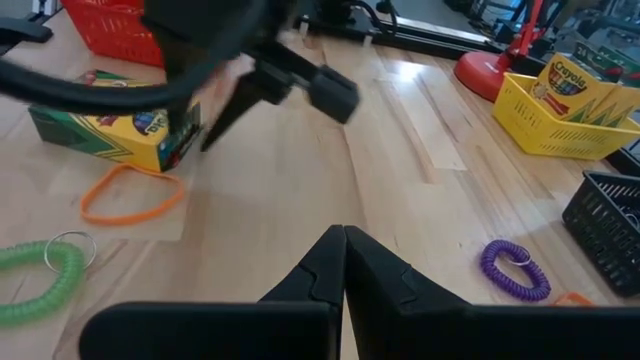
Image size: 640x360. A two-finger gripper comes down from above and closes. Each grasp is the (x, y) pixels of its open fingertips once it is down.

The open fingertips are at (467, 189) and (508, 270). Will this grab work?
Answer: No

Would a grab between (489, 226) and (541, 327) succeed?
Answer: Yes

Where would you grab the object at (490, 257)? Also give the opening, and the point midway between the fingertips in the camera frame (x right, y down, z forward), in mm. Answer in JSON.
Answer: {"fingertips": [[496, 231], [535, 320]], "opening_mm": 79, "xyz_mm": [159, 73, 260]}

